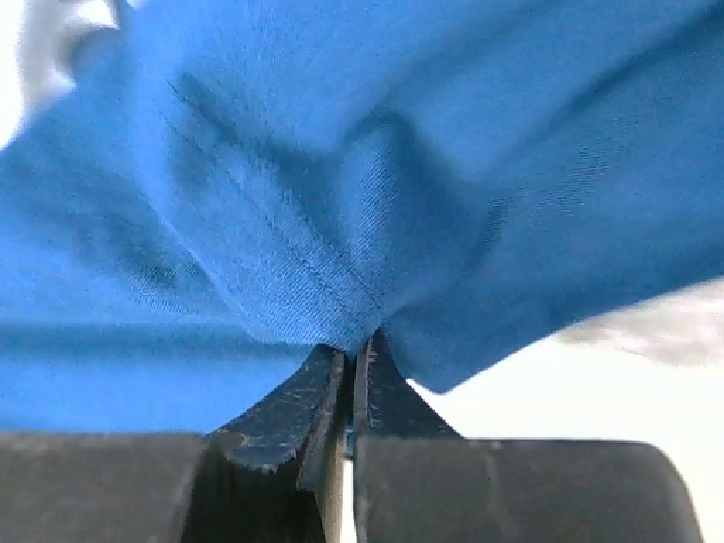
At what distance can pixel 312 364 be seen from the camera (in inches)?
4.47

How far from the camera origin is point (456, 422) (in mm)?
187

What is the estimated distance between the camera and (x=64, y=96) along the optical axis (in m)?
0.17

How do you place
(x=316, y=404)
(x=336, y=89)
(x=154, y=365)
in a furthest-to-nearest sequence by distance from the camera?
1. (x=154, y=365)
2. (x=336, y=89)
3. (x=316, y=404)

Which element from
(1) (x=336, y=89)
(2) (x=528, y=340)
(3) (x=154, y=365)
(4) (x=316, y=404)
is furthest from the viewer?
(3) (x=154, y=365)

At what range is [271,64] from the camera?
0.14m

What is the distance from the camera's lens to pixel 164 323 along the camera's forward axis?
0.606 feet

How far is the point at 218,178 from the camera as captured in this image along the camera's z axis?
152 millimetres

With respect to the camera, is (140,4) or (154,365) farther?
(154,365)

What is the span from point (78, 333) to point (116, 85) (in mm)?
89

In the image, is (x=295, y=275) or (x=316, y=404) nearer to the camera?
(x=316, y=404)

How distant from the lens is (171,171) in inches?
6.08

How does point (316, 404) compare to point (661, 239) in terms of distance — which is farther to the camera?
point (661, 239)

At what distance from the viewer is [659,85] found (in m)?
0.13

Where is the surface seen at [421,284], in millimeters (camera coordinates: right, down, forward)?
(16, 4, 154)

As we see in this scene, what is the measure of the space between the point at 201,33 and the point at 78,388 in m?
0.14

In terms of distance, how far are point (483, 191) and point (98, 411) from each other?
0.523 ft

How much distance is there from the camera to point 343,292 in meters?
0.15

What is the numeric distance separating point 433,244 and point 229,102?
6.6 cm

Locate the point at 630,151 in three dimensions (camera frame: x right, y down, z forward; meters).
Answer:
(0.069, -0.031, 0.140)

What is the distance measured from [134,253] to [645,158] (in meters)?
0.15

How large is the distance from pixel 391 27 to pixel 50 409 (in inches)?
7.34

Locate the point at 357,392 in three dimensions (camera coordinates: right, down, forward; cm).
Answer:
(-0.1, 2.1, 9.8)
